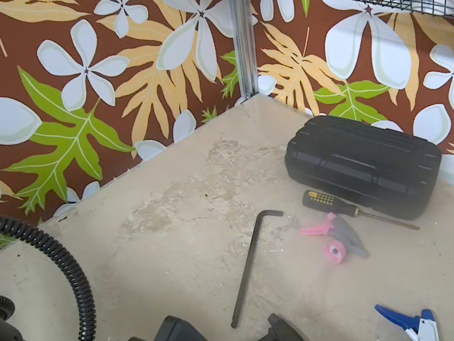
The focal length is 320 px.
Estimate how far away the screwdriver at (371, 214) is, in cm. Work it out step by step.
Physical size ≈ 18.5 cm
Opposite edges: (303, 197), (414, 225)
Apparent size = √((414 - 303)² + (225 - 197)²) = 114 px
Depth = focal length · physical size / apparent size = 320 · 18.5 / 114 = 51.9 cm
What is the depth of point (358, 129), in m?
0.575
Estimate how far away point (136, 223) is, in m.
0.569
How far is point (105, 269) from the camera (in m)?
0.509
